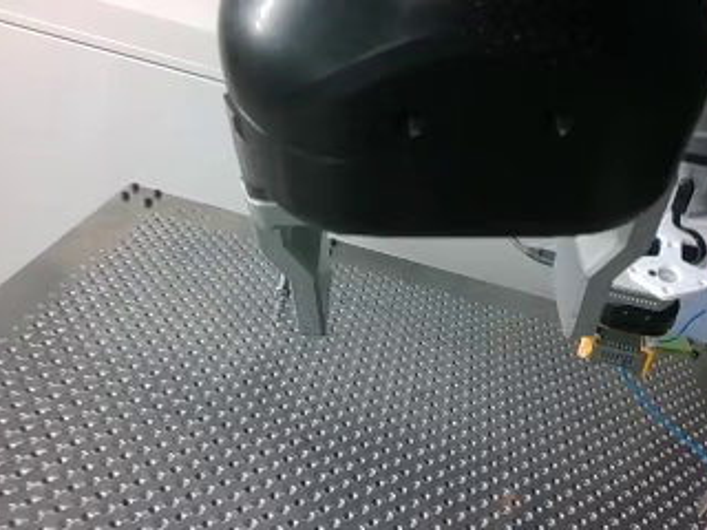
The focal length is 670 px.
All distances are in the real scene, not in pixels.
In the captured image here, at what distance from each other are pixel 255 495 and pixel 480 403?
0.26m

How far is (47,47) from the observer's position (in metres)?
1.36

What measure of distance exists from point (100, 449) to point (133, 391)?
69 millimetres

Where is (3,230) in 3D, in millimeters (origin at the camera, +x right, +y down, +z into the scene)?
(-798, -77, 1598)

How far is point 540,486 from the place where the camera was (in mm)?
596

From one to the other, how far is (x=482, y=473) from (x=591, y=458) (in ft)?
0.41

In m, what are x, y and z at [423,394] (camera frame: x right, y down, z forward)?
(0.070, 0.131, 0.673)

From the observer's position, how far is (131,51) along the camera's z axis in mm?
1341

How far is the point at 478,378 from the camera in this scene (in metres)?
0.72

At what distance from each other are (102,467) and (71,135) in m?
1.08

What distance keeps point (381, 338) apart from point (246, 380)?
0.558 feet

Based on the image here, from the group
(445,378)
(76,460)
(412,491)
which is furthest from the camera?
(445,378)

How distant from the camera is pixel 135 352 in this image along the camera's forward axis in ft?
2.10

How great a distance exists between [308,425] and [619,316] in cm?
29.0

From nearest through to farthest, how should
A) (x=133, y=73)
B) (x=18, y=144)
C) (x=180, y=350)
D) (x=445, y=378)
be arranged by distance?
1. (x=180, y=350)
2. (x=445, y=378)
3. (x=133, y=73)
4. (x=18, y=144)

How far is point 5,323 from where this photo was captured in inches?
25.11

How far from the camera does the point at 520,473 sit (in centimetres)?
60.5

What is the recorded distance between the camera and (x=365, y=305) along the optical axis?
79.4 centimetres

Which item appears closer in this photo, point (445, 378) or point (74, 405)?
point (74, 405)

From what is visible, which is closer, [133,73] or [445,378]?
[445,378]

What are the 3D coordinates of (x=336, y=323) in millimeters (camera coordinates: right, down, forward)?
(-18, 65, 749)

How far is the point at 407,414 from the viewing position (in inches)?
25.37

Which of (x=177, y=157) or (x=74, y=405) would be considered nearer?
(x=74, y=405)
